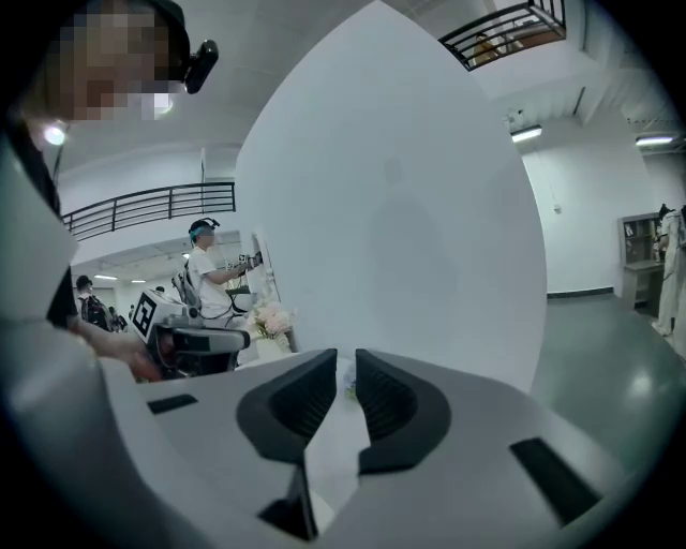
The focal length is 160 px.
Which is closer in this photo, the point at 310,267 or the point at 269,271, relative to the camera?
the point at 310,267

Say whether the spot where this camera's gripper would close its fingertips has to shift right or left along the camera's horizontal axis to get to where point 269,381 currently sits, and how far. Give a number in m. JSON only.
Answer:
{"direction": "left", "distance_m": 0.026}

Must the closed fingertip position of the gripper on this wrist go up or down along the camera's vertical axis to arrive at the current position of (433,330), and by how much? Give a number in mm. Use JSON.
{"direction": "down", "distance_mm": 88}

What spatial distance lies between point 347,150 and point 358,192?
14.8 centimetres

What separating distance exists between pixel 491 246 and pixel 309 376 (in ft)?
1.048

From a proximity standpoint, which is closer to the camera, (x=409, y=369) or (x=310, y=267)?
(x=409, y=369)

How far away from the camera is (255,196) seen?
4.759 ft

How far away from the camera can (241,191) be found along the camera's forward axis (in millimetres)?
2314

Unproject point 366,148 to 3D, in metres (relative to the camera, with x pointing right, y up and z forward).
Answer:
(0.054, 0.327, 0.376)

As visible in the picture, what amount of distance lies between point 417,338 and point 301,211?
0.680m

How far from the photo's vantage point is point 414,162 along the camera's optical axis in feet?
0.959

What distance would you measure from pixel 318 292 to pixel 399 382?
667 mm

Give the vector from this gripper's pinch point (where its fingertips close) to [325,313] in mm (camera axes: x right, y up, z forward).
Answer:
(-86, -147, 597)

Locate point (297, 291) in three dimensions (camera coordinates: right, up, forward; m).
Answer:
(-0.288, -0.131, 0.924)

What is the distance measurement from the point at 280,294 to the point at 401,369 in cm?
130.1

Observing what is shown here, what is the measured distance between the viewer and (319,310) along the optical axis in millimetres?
739

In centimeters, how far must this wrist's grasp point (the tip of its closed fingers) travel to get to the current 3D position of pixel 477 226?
29.7

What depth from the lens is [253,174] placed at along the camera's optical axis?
1457 millimetres

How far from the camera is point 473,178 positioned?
217 millimetres

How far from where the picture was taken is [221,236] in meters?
3.269

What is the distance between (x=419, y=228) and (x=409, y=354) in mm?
321

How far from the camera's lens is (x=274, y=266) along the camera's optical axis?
4.015 feet

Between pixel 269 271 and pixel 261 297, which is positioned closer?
pixel 269 271

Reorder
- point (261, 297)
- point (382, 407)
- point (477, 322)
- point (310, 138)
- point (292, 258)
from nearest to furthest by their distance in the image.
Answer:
point (382, 407)
point (477, 322)
point (310, 138)
point (292, 258)
point (261, 297)

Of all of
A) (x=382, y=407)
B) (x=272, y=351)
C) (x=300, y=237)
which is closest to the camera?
(x=382, y=407)

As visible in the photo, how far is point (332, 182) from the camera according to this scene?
506 millimetres

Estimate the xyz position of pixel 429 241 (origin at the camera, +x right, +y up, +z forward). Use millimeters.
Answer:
(172, 56, 309)
